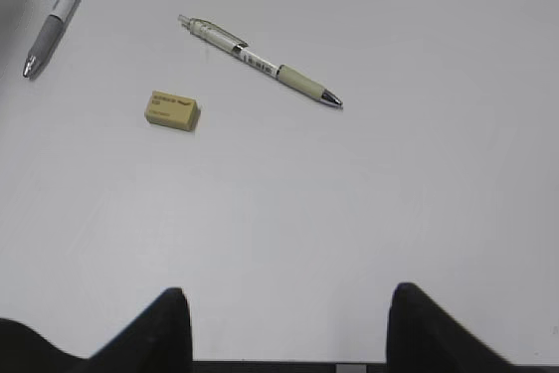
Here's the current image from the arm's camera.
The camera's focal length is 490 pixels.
If a curtain were drawn across the photo starting from the right edge, would the eraser be hidden before the centre is? Format: JSON
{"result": "no"}
Because of the eraser, which side of the frame is the safe lane, right or left? Format: JSON
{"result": "right"}
